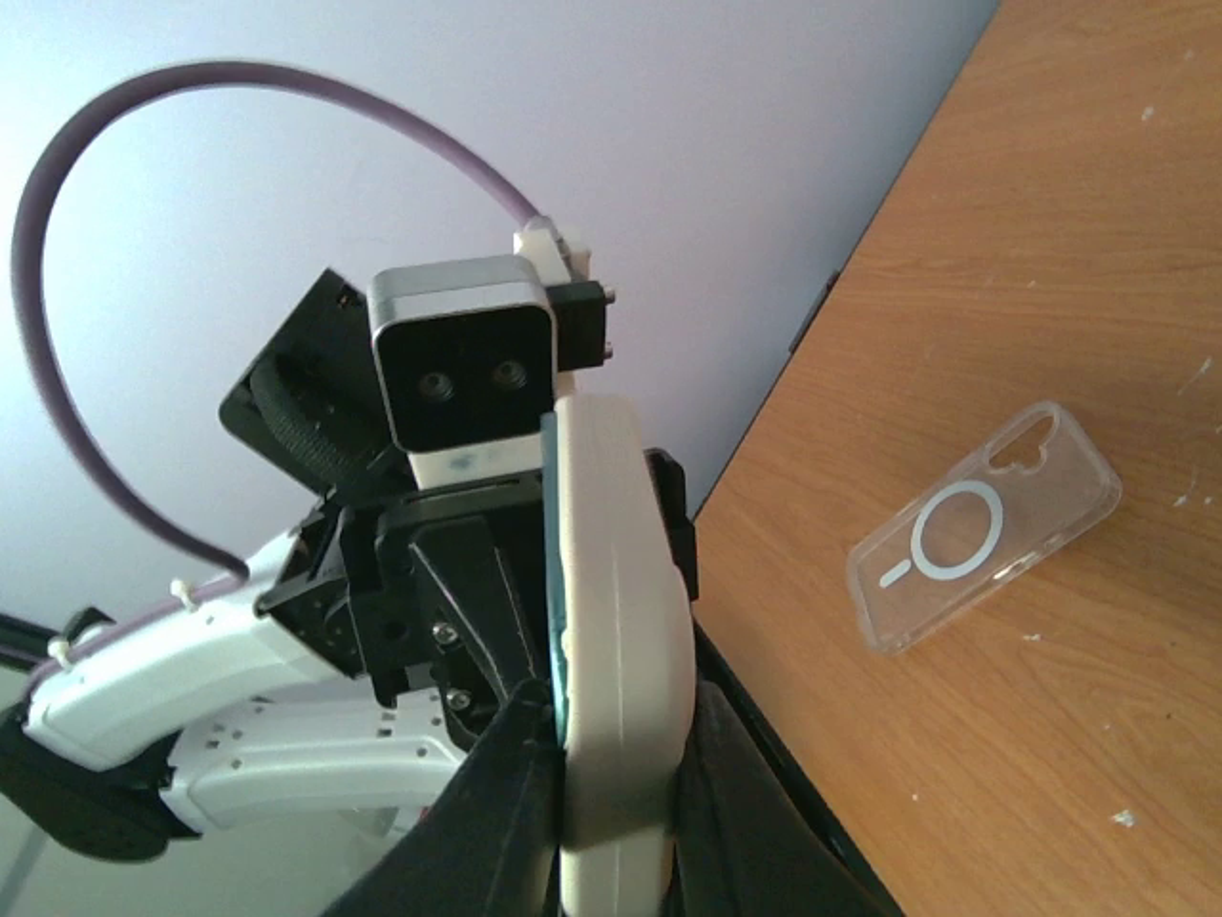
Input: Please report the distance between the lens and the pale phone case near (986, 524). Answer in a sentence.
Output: In this image, the depth of the pale phone case near (986, 524) is roughly 37.5 centimeters.
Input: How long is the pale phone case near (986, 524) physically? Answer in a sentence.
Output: Tip to tip, the pale phone case near (986, 524) measures about 14.9 centimeters.
